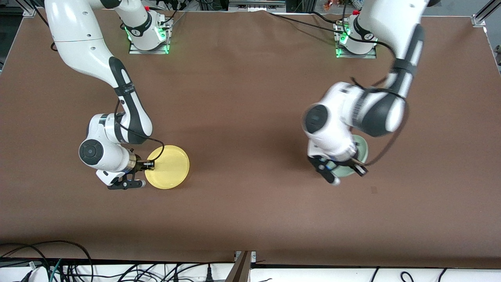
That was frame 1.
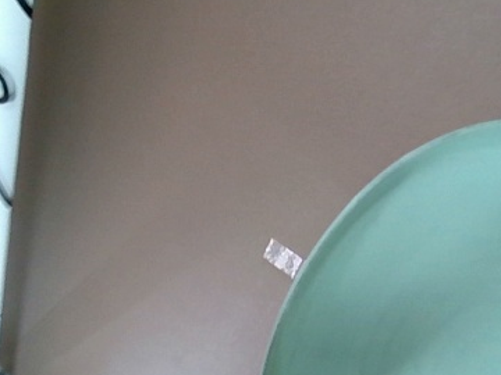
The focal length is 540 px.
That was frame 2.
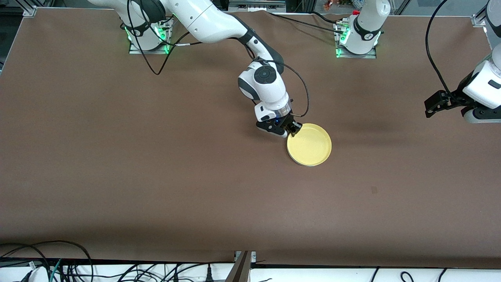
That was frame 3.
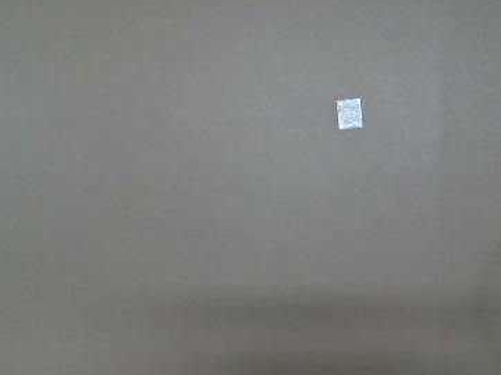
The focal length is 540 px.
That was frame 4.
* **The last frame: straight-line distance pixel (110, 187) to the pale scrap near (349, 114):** 260 millimetres
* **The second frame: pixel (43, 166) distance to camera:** 523 millimetres
